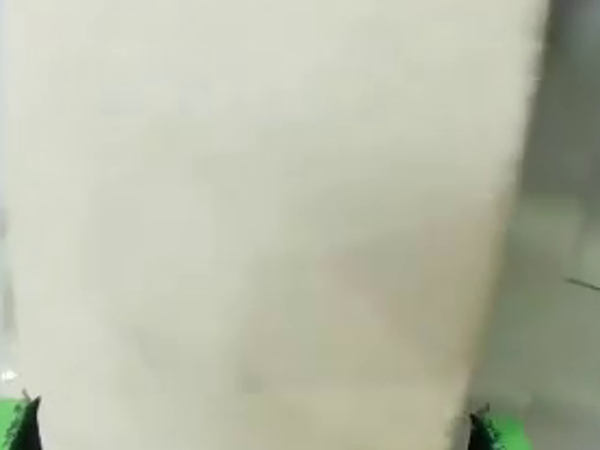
Question: Give the depth of the spot at (549, 429) relative to the camera. Use centimetres. Leave out the unit.
Answer: 24.5

Question: How far does the camera sit from the spot at (154, 68) in centimetres? Leave out the unit.
Answer: 14.2

Question: Camera distance of the spot at (70, 390) in centimetres? Leave out the unit.
Answer: 17.8

Question: Compared with the spot at (183, 219), is the spot at (462, 150) farther from the camera?
Answer: No.

